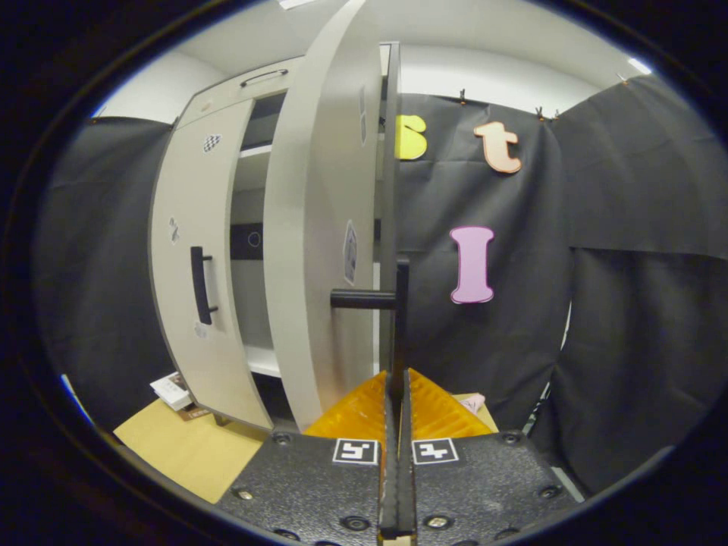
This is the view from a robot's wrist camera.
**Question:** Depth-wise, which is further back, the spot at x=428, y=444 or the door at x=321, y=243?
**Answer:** The door at x=321, y=243

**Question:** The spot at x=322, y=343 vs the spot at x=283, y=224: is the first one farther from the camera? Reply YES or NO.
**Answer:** YES

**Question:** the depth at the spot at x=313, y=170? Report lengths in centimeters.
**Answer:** 8.5 cm

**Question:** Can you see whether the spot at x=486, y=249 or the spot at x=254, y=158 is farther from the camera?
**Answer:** The spot at x=486, y=249

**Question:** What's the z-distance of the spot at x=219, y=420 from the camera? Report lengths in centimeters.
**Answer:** 51.7 cm

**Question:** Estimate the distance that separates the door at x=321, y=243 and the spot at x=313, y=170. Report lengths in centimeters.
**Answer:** 3.5 cm

